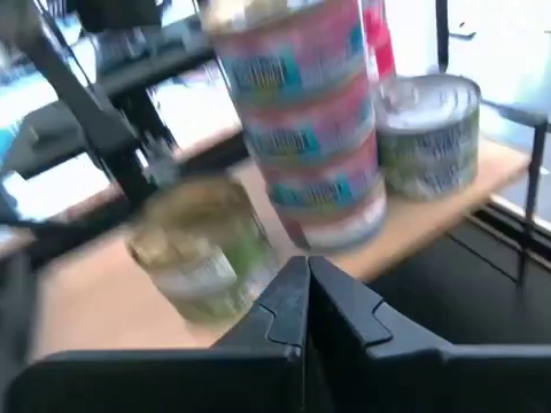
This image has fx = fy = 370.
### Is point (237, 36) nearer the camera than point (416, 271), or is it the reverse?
Point (237, 36).

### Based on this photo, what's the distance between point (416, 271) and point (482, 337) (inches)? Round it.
4 inches.

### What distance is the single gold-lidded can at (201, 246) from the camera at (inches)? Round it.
9 inches.

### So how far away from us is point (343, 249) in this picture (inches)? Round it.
10 inches.

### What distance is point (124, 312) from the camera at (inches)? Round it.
11 inches.

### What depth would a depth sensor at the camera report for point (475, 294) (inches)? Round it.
14 inches.

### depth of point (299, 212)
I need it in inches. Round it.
10 inches.

